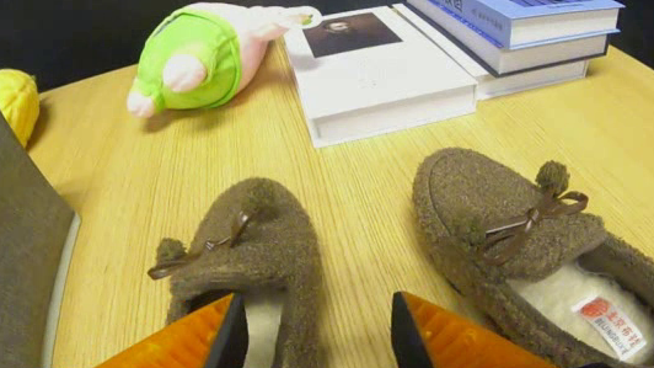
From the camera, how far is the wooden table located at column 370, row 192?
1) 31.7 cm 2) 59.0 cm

1

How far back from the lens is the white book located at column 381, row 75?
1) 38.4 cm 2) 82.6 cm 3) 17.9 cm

1

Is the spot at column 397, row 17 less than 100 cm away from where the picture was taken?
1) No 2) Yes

2

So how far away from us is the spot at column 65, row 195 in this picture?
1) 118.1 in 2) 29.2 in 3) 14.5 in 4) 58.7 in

3

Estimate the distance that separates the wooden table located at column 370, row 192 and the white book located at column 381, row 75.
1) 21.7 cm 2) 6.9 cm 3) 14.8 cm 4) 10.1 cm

3

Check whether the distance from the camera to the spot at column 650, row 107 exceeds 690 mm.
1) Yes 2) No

2

